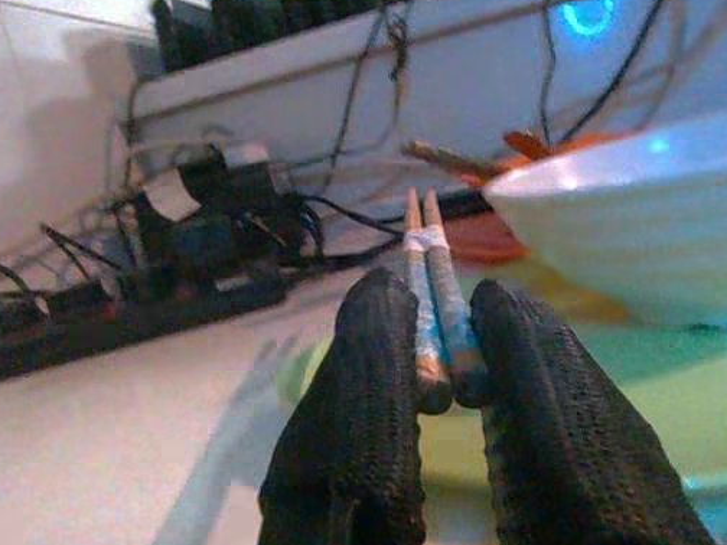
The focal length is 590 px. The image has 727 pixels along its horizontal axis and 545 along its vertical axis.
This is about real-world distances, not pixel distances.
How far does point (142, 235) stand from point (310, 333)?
381mm

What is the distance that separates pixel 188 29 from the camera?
77.9cm

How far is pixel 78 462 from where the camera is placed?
250 millimetres

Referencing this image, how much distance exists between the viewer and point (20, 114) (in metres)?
0.665

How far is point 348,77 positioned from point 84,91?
346 millimetres

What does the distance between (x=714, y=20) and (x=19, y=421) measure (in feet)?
2.056

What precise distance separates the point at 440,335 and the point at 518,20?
1.811 ft

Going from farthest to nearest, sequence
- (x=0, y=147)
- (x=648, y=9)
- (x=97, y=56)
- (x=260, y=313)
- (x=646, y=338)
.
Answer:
1. (x=97, y=56)
2. (x=0, y=147)
3. (x=648, y=9)
4. (x=260, y=313)
5. (x=646, y=338)

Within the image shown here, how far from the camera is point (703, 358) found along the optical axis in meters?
0.184

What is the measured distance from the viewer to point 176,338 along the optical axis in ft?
1.441

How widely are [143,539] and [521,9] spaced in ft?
1.815

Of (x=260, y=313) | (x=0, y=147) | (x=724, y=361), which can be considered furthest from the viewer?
(x=0, y=147)

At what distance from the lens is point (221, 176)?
2.097 feet

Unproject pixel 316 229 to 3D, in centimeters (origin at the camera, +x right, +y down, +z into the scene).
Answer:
(-4.1, -3.8, 51.8)

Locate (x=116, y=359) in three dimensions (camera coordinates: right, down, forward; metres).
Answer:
(-0.175, 0.062, 0.424)

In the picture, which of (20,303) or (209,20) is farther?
(209,20)

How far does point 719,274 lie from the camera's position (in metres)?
0.176

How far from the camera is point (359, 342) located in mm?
80

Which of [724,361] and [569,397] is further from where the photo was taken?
[724,361]

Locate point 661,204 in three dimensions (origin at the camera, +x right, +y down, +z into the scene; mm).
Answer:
(86, -20, 162)

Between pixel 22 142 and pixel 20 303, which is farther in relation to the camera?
pixel 22 142

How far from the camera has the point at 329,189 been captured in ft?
2.254

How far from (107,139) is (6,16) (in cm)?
16.6
